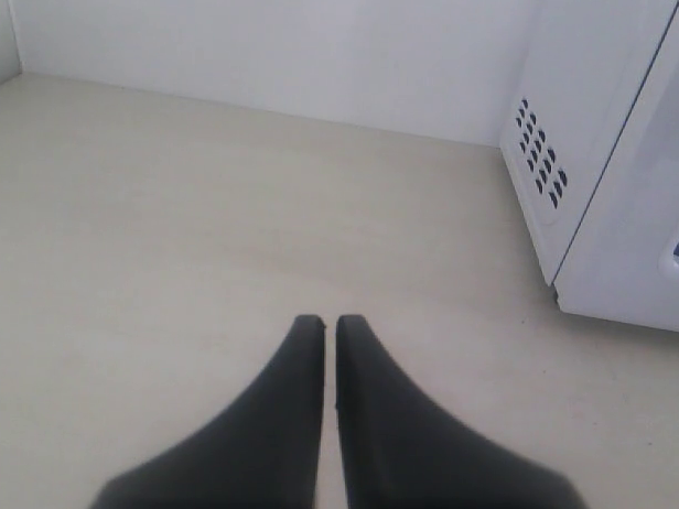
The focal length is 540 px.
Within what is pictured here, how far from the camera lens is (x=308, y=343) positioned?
101 millimetres

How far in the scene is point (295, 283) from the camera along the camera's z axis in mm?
402

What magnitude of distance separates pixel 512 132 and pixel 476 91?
0.06 meters

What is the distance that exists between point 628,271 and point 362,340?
12.51 inches

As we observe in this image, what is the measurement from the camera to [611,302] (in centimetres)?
37.8

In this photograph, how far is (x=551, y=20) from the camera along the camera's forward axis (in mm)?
504

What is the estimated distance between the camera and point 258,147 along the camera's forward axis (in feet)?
1.87

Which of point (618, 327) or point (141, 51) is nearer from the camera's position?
point (618, 327)

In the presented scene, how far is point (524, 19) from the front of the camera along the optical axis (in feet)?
1.80

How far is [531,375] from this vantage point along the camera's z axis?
36.3cm

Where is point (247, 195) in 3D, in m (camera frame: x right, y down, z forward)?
(-0.084, -0.054, 0.490)

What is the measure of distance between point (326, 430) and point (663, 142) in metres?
0.29

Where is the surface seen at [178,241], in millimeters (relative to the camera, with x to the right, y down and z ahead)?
(-126, -10, 423)

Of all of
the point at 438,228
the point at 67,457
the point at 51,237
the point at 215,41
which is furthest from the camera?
the point at 215,41

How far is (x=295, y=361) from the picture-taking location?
0.09m

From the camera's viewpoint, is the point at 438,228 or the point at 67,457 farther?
the point at 438,228

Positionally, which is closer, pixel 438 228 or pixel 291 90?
pixel 438 228

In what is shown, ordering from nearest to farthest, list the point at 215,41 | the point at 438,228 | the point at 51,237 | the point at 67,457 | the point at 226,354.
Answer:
1. the point at 67,457
2. the point at 226,354
3. the point at 51,237
4. the point at 438,228
5. the point at 215,41

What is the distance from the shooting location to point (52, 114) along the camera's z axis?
56.8 centimetres

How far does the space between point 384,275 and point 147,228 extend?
19.2cm

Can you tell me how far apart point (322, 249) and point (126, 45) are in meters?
0.35

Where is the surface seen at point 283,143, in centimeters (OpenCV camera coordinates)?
(-6.1, -12.1, 58.6)

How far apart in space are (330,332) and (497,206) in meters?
0.47
